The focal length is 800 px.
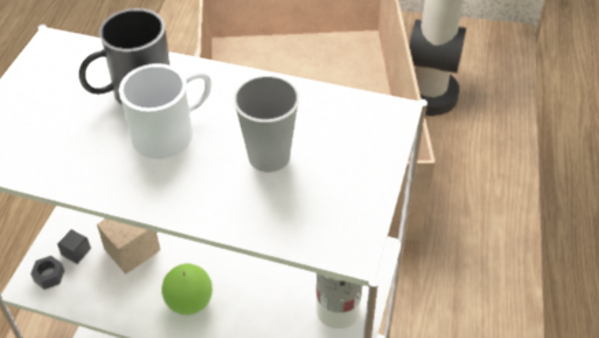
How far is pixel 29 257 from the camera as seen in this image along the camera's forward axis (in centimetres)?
112.8

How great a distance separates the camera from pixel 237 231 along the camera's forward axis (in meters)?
0.82

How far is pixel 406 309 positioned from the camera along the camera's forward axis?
140.5cm

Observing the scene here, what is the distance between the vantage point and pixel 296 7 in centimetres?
181.0

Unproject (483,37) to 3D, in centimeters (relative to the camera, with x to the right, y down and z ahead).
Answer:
(42.5, -30.5, 186.5)

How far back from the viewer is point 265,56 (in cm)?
182.0

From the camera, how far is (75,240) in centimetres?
111.0

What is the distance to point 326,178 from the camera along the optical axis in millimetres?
864

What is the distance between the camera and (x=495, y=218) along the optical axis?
5.023ft

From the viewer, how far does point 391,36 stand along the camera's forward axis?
5.503 ft
